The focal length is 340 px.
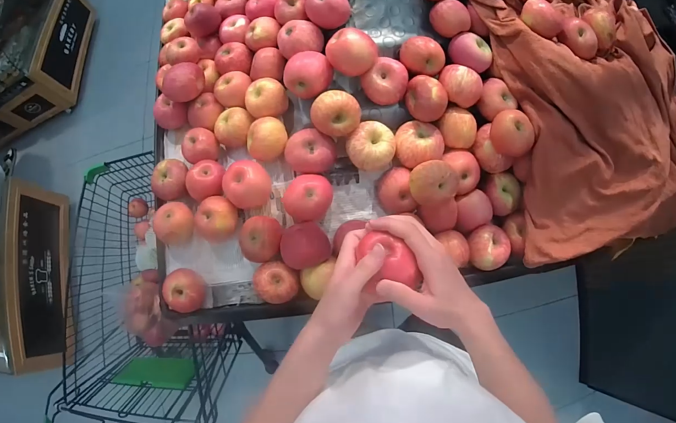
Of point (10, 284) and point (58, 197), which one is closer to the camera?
point (10, 284)

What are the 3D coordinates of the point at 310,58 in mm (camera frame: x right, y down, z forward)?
(-37, -246, 503)

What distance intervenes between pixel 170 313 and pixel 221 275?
0.399ft

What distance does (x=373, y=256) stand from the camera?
1.139 ft

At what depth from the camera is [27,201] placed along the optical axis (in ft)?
3.626

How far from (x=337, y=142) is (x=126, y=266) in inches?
35.04

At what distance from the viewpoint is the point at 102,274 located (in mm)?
864

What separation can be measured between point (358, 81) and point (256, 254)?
0.341 metres

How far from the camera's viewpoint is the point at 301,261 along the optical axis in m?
0.509

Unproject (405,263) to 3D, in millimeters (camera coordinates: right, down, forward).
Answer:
(75, 56, 362)

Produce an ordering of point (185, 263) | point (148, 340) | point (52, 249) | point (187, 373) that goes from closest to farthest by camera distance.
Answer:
point (185, 263), point (187, 373), point (148, 340), point (52, 249)

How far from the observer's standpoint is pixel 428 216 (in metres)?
0.559

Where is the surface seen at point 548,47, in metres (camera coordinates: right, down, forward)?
(0.351, -0.266, 0.420)

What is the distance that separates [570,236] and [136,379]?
1101 mm

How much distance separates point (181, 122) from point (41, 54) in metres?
1.636

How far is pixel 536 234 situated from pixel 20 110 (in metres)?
2.449

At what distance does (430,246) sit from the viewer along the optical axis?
361 mm

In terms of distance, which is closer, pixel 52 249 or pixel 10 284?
pixel 10 284

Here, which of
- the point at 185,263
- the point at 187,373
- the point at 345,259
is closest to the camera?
the point at 345,259

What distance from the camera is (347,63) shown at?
476mm

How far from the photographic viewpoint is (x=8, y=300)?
89.2 centimetres

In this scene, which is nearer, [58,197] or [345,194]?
[345,194]

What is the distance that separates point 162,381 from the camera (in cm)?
74.5
